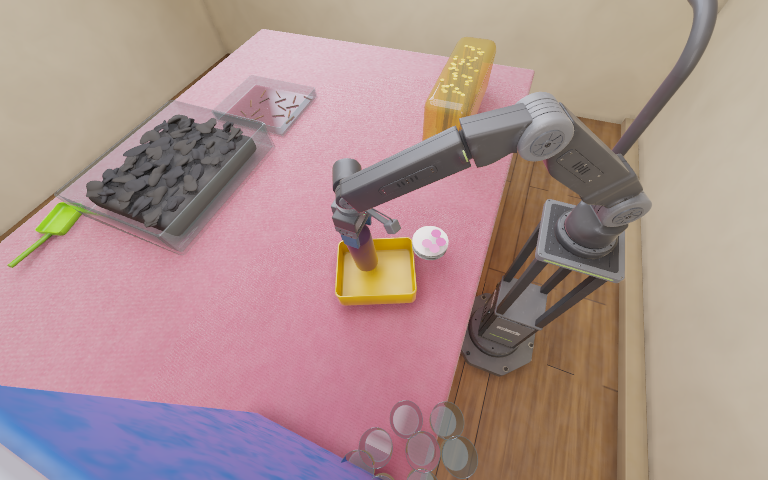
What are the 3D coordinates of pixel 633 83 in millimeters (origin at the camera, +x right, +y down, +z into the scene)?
(1689, -1060, 2043)

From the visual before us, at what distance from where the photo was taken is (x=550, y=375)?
4.604 feet

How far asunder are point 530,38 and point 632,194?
6.696ft

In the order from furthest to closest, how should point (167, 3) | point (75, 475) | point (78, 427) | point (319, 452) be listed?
point (167, 3), point (319, 452), point (78, 427), point (75, 475)

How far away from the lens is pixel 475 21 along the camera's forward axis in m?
2.10

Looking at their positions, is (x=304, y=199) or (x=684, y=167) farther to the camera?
(x=684, y=167)

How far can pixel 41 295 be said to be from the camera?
36.73 inches

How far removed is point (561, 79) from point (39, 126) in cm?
364.5

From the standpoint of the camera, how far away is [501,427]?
4.287 ft

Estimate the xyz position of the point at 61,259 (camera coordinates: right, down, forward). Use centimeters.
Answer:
(-106.9, 6.5, 100.0)

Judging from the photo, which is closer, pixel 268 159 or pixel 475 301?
pixel 268 159

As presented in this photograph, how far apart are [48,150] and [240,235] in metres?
2.26

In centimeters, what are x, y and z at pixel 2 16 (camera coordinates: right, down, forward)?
(-223.4, -130.9, 176.7)

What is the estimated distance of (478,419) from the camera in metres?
1.33

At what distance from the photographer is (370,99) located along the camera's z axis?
1377 millimetres

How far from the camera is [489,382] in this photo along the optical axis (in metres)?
1.40

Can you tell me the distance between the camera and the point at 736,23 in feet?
4.83

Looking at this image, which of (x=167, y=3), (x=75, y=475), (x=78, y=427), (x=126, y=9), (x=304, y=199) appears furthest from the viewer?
(x=167, y=3)

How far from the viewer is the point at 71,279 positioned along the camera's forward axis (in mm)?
958

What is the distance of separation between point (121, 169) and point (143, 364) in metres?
0.71

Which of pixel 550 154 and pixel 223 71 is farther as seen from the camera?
pixel 223 71

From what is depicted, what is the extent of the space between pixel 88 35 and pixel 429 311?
3053 mm

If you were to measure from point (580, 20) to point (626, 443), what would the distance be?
230.3cm
